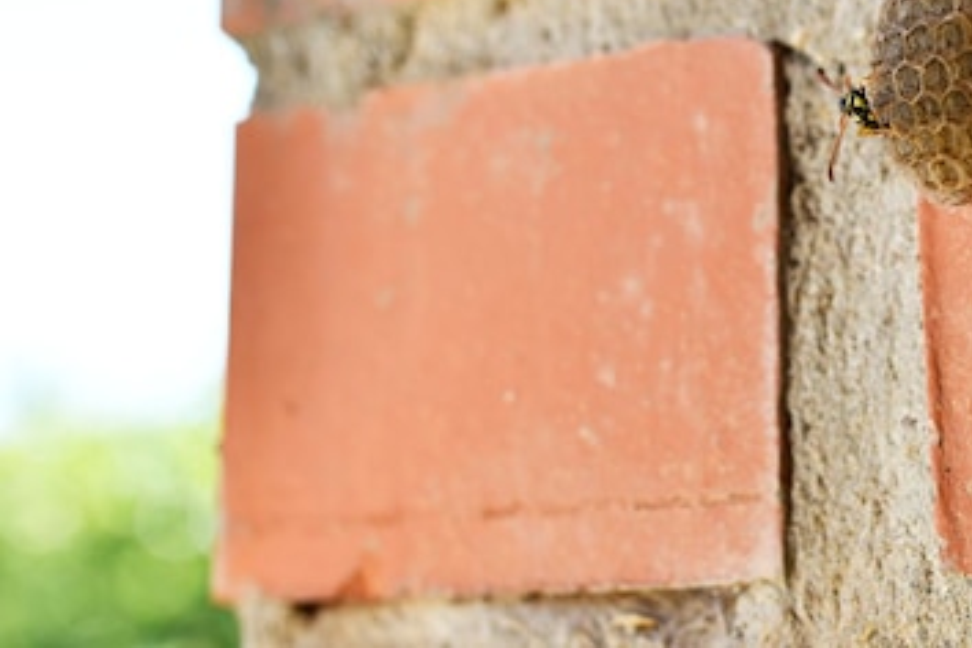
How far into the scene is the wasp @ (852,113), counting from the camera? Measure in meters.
~0.369m.
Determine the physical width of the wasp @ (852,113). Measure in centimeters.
~0.4cm.
